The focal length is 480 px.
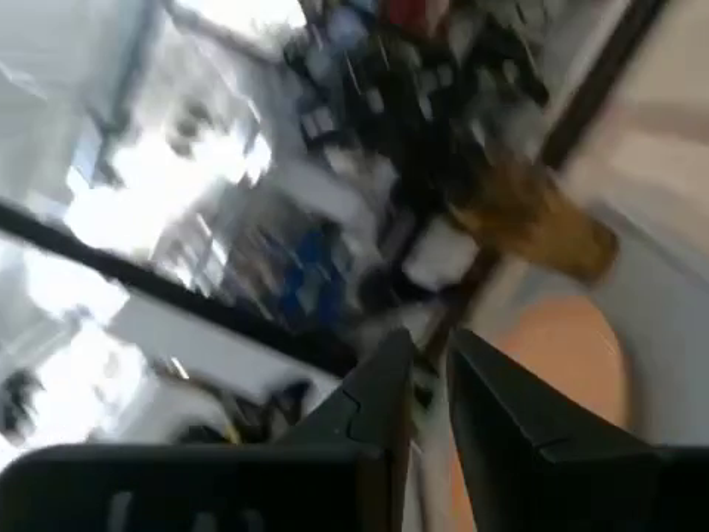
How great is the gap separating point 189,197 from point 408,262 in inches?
122.88

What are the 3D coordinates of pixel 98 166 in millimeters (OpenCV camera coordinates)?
(-2012, -784, 3890)

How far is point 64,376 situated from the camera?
169.81 inches

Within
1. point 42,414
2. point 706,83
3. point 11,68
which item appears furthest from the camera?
point 42,414

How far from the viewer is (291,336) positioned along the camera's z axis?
800mm

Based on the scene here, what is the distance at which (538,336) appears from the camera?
1.628ft

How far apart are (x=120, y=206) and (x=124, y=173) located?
0.262 m

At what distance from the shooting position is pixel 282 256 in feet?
13.488

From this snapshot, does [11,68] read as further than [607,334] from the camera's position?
Yes

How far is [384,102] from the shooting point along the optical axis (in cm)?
49.0

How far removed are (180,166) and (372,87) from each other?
12.487ft

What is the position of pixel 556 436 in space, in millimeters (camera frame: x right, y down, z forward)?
(26, 22, 59)

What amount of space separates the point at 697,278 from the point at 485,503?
36.9 centimetres

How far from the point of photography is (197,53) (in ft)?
12.638

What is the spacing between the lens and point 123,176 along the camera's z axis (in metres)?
3.933

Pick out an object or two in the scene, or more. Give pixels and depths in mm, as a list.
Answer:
- cup (541, 222): 442 mm

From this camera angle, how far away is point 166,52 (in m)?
3.824

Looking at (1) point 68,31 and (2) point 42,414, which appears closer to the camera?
(1) point 68,31
